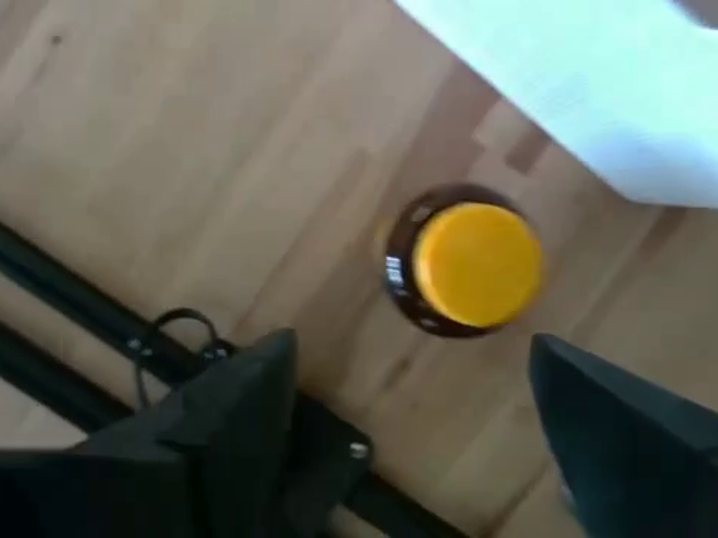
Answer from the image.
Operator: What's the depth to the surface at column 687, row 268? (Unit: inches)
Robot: 12.5
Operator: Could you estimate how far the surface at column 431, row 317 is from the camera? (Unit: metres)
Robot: 0.200
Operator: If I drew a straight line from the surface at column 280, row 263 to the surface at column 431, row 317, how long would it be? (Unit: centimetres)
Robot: 14.6
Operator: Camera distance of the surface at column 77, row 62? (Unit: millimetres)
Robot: 312
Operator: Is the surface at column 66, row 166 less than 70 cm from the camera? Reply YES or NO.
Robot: YES
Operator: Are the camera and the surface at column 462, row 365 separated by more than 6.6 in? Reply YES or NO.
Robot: YES
